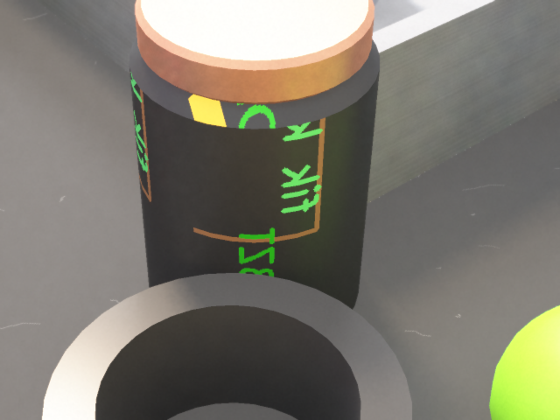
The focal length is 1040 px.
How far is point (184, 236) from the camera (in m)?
0.337
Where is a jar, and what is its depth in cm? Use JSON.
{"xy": [255, 137], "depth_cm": 30.3}
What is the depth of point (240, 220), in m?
0.324
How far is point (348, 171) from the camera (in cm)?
32.9
